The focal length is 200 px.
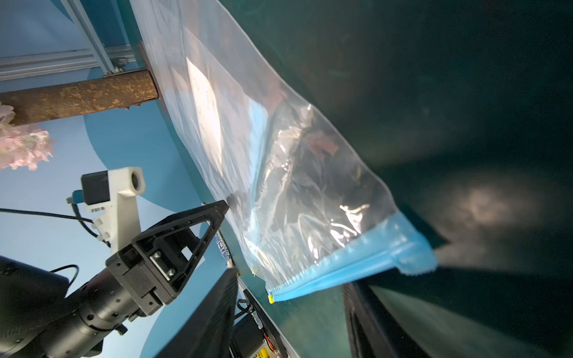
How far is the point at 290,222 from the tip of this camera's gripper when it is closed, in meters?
0.04

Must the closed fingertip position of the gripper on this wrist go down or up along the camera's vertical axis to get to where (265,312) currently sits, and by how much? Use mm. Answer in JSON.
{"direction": "down", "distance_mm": 205}

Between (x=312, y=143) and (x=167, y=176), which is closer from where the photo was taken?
(x=312, y=143)

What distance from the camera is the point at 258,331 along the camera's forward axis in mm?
410

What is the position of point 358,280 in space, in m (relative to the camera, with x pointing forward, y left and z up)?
(0.088, -0.032, -0.046)

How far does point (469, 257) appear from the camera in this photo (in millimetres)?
52

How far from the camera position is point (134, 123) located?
0.66 metres

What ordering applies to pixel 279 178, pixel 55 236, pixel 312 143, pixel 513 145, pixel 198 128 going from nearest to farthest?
pixel 513 145 → pixel 312 143 → pixel 279 178 → pixel 198 128 → pixel 55 236

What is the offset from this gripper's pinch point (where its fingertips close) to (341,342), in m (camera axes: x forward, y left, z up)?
(0.042, -0.037, -0.060)

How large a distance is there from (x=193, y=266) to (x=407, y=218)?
0.703ft

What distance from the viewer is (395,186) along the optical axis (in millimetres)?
61

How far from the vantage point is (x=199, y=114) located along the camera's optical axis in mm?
221

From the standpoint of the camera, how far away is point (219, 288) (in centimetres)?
8.3

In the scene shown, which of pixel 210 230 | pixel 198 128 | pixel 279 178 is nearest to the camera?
pixel 279 178

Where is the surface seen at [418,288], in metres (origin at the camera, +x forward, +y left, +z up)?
(0.068, -0.045, -0.038)

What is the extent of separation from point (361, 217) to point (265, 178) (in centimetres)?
7.1

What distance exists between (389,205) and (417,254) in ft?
0.05

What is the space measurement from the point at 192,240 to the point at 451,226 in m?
0.23

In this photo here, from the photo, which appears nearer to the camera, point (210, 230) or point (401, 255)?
point (401, 255)

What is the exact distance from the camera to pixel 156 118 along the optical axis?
2.266ft

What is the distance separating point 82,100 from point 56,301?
34.1cm

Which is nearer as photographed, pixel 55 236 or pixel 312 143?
pixel 312 143

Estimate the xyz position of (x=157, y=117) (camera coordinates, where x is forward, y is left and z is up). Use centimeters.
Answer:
(69.2, 44.5, 16.2)

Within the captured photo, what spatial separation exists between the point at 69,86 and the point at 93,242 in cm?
45.4

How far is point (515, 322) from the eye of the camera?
49 millimetres

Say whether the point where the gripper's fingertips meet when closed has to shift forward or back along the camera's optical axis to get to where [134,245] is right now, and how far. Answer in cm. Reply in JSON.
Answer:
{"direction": "forward", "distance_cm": 9.3}

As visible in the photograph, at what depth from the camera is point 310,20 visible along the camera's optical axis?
0.06 meters
